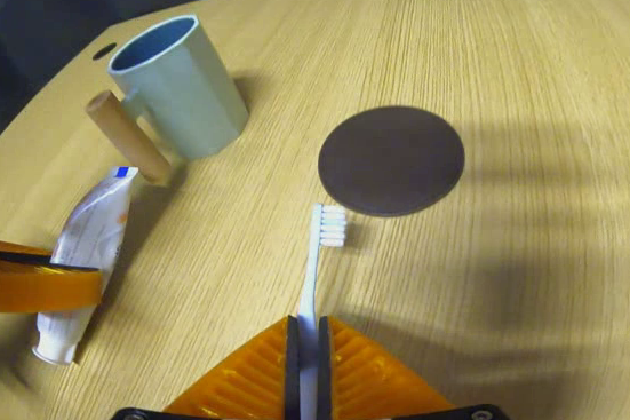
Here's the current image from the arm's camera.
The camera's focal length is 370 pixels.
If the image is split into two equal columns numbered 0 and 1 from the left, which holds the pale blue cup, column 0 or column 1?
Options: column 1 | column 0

column 0

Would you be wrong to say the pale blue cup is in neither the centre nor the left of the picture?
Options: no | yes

yes

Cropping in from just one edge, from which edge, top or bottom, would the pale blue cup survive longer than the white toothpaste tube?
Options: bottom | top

bottom

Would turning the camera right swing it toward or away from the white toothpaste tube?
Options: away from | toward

away from

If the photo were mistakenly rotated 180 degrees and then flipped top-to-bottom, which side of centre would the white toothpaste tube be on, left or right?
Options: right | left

right

